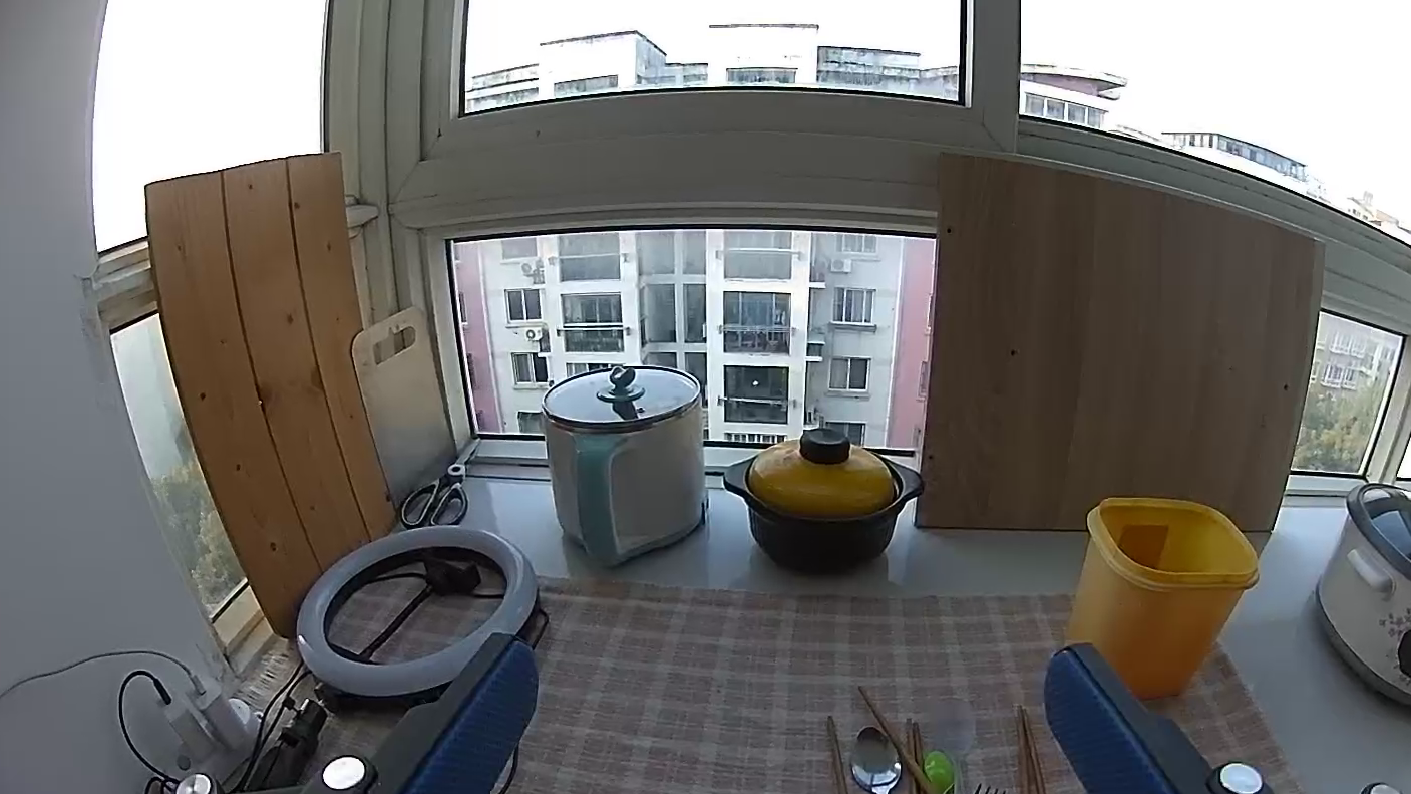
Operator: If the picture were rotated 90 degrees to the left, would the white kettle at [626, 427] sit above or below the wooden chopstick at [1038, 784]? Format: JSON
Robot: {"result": "below"}
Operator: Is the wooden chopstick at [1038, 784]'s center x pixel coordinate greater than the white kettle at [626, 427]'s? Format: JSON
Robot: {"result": "yes"}
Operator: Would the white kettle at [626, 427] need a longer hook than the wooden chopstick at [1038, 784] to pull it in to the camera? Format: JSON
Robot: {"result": "yes"}
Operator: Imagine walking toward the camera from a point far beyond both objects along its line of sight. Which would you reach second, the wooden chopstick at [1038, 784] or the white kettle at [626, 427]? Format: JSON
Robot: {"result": "the wooden chopstick"}
